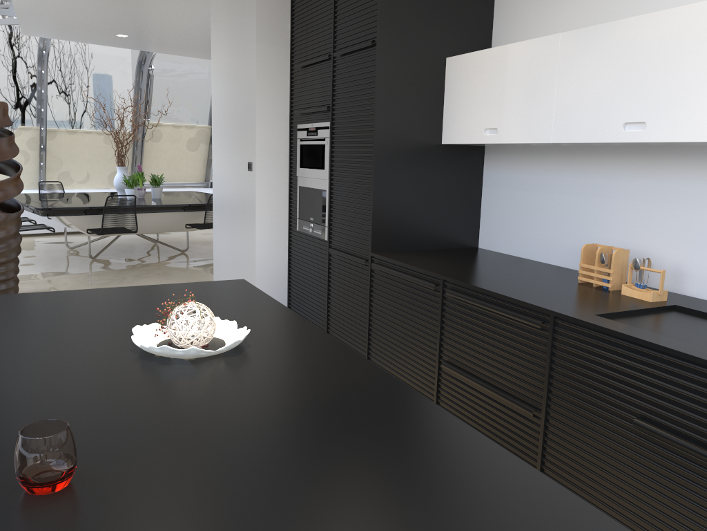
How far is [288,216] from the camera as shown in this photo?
496 centimetres

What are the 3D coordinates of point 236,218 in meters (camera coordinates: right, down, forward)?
(-1.03, -0.41, 5.36)

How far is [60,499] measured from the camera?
1.01 meters

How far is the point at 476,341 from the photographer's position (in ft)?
9.38

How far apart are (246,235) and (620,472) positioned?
361 centimetres

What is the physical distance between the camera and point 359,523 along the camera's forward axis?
97 centimetres

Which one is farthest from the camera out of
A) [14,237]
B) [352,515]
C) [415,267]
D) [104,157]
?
[104,157]

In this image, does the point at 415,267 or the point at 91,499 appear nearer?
the point at 91,499

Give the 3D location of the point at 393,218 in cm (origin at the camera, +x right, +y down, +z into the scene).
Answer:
(24, -29, 375)

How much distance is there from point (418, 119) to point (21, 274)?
5340 mm

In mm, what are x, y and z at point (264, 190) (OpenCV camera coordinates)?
(-700, -591, 4828)

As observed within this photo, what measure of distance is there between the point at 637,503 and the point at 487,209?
7.28ft

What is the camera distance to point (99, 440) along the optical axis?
4.00ft

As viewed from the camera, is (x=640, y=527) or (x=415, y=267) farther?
(x=415, y=267)

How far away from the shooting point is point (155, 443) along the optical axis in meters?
1.21

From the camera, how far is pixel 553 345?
2425mm

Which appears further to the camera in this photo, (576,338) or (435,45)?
(435,45)

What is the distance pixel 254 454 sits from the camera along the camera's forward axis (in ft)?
3.88

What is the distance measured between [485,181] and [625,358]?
207 centimetres

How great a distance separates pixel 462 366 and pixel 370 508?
6.60 feet

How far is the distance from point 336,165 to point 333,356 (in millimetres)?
2528

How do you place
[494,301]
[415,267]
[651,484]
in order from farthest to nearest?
[415,267] > [494,301] > [651,484]

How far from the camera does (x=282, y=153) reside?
4844 millimetres
